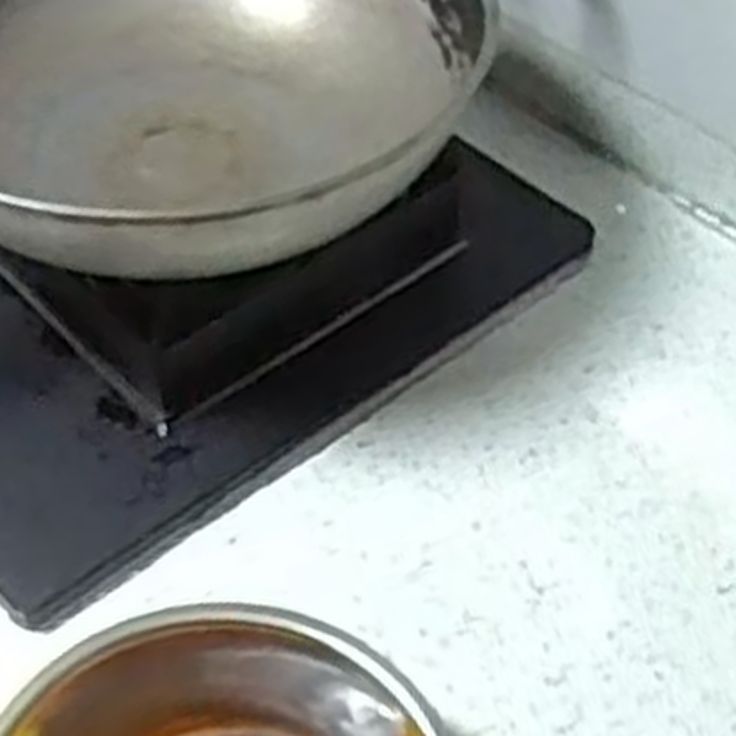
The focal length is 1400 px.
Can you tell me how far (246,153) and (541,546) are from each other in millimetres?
282

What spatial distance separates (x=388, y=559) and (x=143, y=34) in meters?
0.371

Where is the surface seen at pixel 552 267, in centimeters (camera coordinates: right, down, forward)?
(11.2, -6.2, 86.4)

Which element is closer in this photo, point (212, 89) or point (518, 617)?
point (518, 617)

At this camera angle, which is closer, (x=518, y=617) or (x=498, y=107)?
(x=518, y=617)

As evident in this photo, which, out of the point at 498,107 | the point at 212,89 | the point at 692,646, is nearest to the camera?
the point at 692,646

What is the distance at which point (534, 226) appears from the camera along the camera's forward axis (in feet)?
2.869

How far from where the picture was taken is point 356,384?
811 mm

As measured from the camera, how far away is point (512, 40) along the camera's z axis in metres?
0.936

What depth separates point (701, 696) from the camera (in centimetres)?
68.6

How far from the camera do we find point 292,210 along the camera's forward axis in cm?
65.2

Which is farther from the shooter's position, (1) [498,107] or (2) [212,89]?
(1) [498,107]

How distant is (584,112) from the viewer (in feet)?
3.108

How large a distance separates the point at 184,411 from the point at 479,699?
230mm

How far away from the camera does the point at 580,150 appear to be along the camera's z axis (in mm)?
964

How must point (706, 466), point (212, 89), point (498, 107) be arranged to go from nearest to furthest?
point (706, 466) < point (212, 89) < point (498, 107)

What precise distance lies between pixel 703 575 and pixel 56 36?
494 millimetres

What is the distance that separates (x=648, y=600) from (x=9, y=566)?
12.95 inches

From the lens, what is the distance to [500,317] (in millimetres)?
843

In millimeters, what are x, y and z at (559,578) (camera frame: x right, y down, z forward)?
(97, 107, 725)

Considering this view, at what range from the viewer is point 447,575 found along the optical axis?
2.394 ft

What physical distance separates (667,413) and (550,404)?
0.064 meters

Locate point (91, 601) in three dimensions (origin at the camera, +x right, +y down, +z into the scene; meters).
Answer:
(-0.143, 0.121, 0.715)
